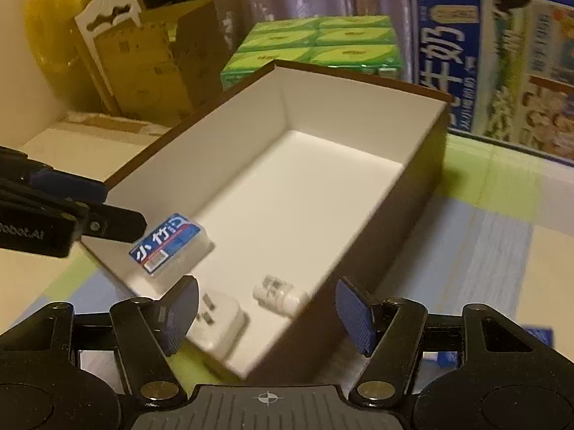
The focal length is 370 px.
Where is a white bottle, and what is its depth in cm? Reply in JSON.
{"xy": [274, 293], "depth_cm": 33.2}
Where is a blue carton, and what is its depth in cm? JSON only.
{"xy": [524, 55], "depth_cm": 34.5}
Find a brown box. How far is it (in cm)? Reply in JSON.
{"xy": [162, 66], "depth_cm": 113.3}
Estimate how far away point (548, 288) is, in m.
0.287
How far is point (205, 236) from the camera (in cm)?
40.5
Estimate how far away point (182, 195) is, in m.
0.439
